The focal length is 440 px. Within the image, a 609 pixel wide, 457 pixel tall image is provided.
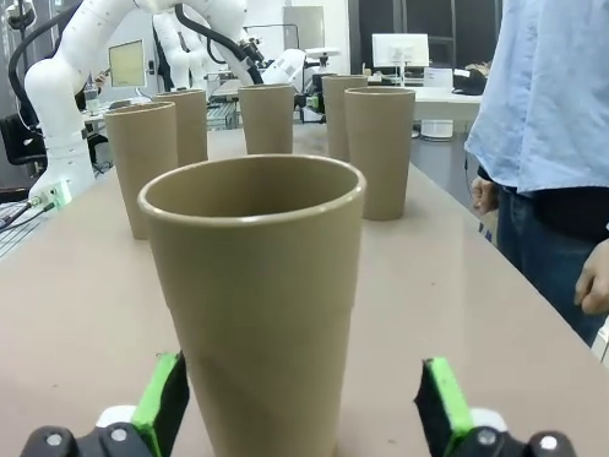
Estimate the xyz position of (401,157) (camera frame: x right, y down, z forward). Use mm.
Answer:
(119, -86, 524)

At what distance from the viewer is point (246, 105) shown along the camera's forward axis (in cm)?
64.4

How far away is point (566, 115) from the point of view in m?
0.531

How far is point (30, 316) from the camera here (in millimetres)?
360

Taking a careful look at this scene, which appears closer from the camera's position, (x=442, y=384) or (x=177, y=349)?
(x=442, y=384)

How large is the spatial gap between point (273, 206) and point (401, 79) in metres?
5.549

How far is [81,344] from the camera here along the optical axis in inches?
12.79

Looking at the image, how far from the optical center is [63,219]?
0.599 m

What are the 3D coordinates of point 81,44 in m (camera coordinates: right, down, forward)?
(-0.520, -0.436, 0.880)

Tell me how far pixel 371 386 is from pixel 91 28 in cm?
98.4

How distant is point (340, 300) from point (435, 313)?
228 millimetres

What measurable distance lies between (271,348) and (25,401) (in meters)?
0.232

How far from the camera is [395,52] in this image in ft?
16.743

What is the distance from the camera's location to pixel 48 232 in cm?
55.6

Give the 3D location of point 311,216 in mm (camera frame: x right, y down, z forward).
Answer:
(2, -4, 137)

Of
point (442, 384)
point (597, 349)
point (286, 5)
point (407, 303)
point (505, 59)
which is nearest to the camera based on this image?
point (442, 384)

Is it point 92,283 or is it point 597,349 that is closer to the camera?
point 92,283

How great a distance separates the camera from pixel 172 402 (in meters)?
0.115

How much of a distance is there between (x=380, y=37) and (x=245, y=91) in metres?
5.016

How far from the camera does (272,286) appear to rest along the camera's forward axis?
0.463ft

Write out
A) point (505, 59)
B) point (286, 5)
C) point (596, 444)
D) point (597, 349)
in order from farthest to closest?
point (286, 5) → point (597, 349) → point (505, 59) → point (596, 444)

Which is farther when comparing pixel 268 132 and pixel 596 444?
pixel 268 132

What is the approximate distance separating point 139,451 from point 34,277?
1.449 ft
